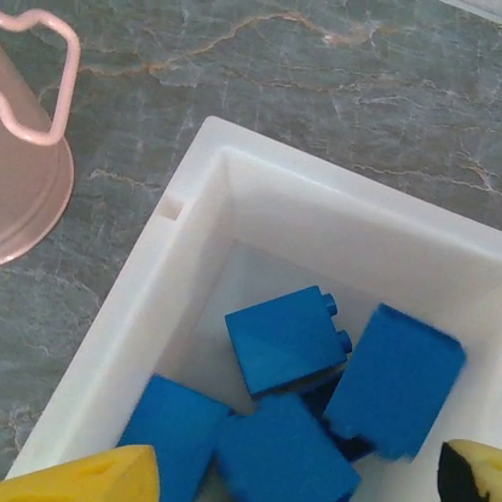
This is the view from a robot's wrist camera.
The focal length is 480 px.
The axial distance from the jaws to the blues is 0.082 m.
